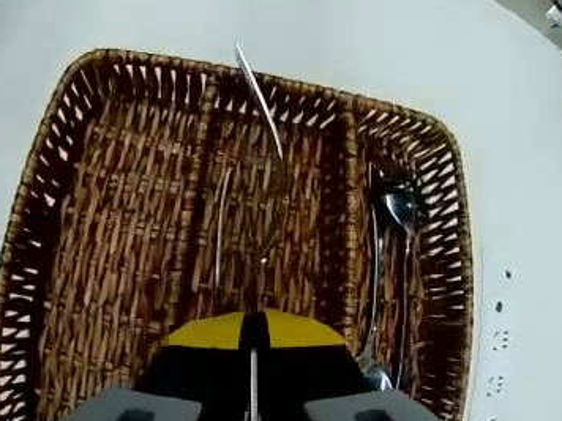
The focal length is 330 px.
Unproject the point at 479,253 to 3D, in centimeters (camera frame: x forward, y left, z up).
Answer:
(24.8, -16.9, -4.2)

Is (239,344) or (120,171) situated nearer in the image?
(239,344)

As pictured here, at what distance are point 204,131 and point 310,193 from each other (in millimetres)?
82

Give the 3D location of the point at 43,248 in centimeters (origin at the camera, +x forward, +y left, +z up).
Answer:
(15.5, 13.4, -2.7)

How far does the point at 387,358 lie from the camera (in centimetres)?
19.7

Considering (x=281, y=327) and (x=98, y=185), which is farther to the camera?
(x=98, y=185)

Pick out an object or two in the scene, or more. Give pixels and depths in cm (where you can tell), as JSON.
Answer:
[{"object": "brown woven wicker tray", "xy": [29, 268], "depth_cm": 14.0}, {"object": "thin silver utensil", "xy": [253, 81]}]

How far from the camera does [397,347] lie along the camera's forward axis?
0.657 ft

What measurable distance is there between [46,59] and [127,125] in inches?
4.19

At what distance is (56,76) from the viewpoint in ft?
0.647

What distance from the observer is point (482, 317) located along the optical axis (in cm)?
23.2

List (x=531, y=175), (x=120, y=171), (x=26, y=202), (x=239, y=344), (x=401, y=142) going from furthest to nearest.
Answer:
(x=531, y=175) → (x=401, y=142) → (x=120, y=171) → (x=26, y=202) → (x=239, y=344)

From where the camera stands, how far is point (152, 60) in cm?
16.3

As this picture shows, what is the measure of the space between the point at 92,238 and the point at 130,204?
0.032 meters

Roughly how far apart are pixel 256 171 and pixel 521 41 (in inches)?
21.30

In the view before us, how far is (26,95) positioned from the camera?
186 mm

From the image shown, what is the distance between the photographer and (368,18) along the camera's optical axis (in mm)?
299

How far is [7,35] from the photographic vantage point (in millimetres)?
190
